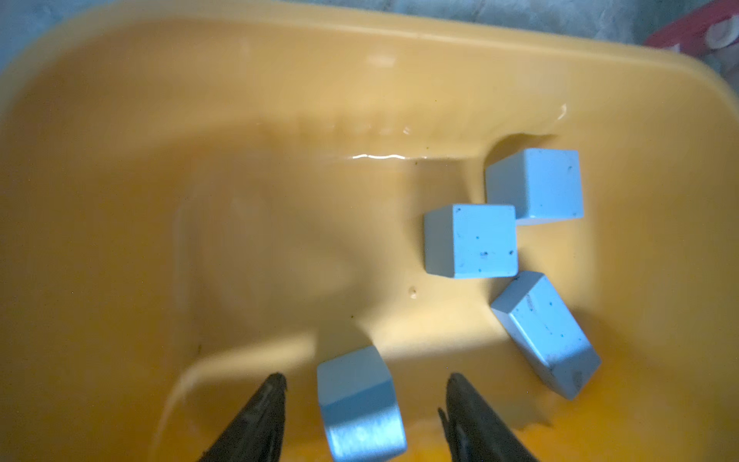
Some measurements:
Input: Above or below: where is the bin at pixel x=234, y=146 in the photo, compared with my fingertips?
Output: above
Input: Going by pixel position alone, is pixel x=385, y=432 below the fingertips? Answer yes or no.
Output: yes
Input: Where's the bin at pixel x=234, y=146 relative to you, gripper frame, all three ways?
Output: left by 58 millimetres, up by 69 millimetres, forward by 56 millimetres
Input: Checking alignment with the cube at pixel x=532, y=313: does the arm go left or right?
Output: right
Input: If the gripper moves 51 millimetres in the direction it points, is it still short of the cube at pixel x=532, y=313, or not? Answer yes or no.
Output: no
